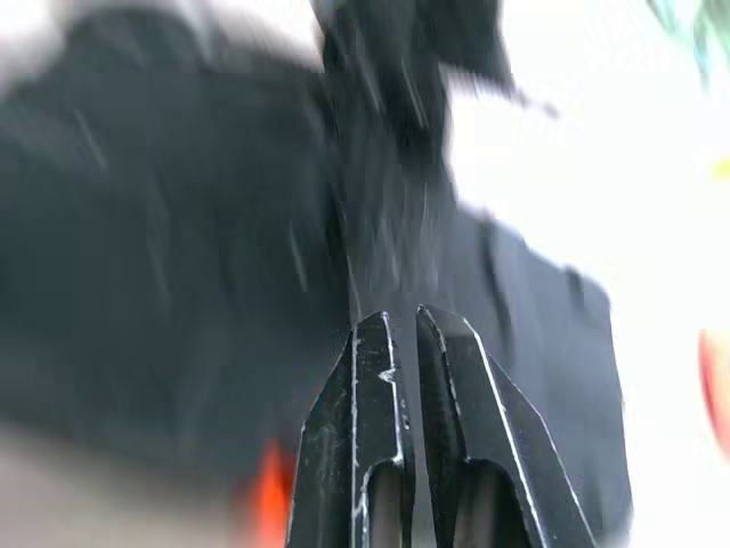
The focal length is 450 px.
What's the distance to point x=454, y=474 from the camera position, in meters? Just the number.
0.059
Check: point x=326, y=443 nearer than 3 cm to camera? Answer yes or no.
no
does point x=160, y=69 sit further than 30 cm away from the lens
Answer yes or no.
no
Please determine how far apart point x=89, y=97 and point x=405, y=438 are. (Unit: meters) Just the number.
0.139
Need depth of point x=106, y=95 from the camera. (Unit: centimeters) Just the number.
13.9
